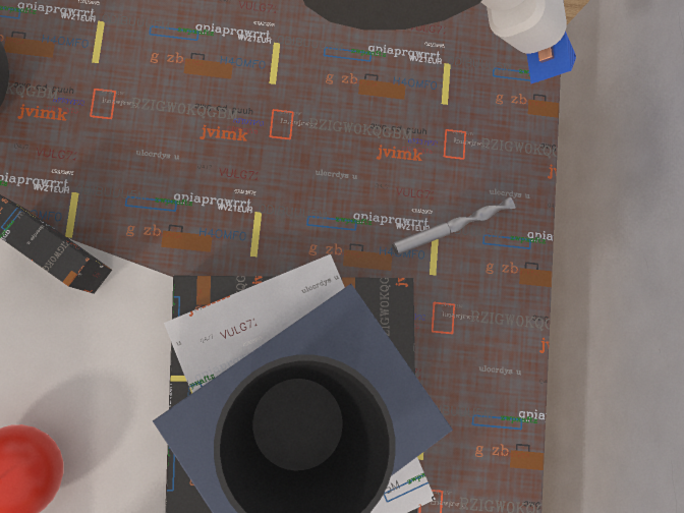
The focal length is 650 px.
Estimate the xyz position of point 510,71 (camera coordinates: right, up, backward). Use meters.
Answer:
(0.161, 0.177, -0.626)

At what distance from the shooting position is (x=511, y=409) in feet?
1.908

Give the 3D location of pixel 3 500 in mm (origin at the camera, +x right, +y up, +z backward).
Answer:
(-247, -178, -464)

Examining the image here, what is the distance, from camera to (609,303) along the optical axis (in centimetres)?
61.9

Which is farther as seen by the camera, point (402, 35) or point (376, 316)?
point (402, 35)

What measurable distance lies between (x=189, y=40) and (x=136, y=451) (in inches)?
14.59

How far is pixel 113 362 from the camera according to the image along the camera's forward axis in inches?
21.62

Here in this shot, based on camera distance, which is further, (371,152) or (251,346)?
(371,152)

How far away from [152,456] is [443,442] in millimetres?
251

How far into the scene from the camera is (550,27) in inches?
18.23

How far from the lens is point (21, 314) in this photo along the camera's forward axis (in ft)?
1.792

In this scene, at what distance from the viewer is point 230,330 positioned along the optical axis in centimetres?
50.0

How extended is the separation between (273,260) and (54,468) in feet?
0.794

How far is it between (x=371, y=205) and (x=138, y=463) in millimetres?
302

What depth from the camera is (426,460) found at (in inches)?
22.34

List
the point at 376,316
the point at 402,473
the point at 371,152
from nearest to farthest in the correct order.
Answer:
the point at 402,473 → the point at 376,316 → the point at 371,152

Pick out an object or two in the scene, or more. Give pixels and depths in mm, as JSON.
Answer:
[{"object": "cup", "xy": [304, 440], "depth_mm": 395}, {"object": "box", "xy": [42, 243], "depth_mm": 485}]

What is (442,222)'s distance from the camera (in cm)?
59.8
